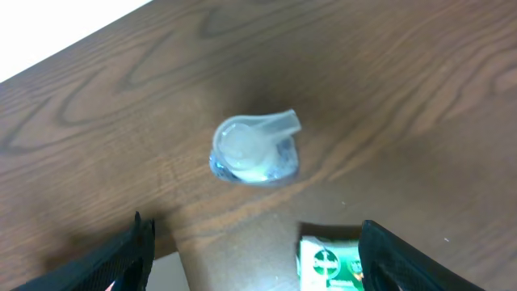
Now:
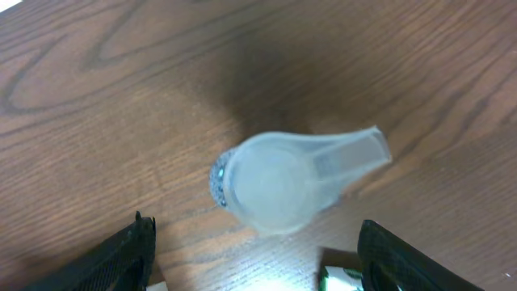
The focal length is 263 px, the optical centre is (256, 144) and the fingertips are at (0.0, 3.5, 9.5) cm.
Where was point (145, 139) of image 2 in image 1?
[164, 142]
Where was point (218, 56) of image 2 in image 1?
[219, 78]
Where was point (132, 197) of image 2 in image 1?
[154, 187]
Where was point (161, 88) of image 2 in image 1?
[176, 103]
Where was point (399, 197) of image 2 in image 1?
[359, 181]
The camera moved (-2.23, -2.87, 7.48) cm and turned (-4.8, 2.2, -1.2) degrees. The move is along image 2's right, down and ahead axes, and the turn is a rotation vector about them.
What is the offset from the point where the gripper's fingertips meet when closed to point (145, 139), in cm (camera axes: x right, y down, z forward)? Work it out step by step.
In image 1: (164, 142)
Lens distortion: small
Without the rotation = (164, 142) rotated by (4.8, -2.2, 1.2) degrees = (152, 118)
Parallax in y = 118 − 139 = -21 px
Pixels from centre = 118 − 144 = -26 px
Depth = (focal length × move down − pixels from centre × move ahead) / parallax = (263 × (-2.87) − (-26) × 7.48) / (-21) = (-754.81 − (-194.48)) / (-21) = -560.33 / (-21) = 26.7 cm
Right of the camera = (x − centre x) × depth / focal length = (145 − 256) × 26.7 / 263 = -11.3 cm
Down from the camera = (y − centre y) × depth / focal length = (139 − 144) × 26.7 / 263 = -0.5 cm
From the fingertips = (right, down, depth) − fingertips = (-11.3, -0.5, 26.7) − (0.0, 3.5, 9.5) = (-11.3, -4.0, 17.2) cm
If I closed now, would that point be between the fingertips? no
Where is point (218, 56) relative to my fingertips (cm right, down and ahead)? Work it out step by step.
In image 1: (219, 78)
Lens distortion: small
Without the rotation = (219, 78) rotated by (4.8, -2.2, 1.2) degrees = (209, 53)
Parallax in x = 209 − 218 = -9 px, too small to triangulate
Estimated depth ≈ 26.9 cm
Right of the camera = (x − centre x) × depth / focal length = (218 − 256) × 26.9 / 263 = -3.9 cm
Down from the camera = (y − centre y) × depth / focal length = (56 − 144) × 26.9 / 263 = -9.0 cm
From the fingertips = (right, down, depth) − fingertips = (-3.9, -9.0, 26.9) − (0.0, 3.5, 9.5) = (-3.9, -12.5, 17.4) cm
If I closed now, would that point be between the fingertips? no
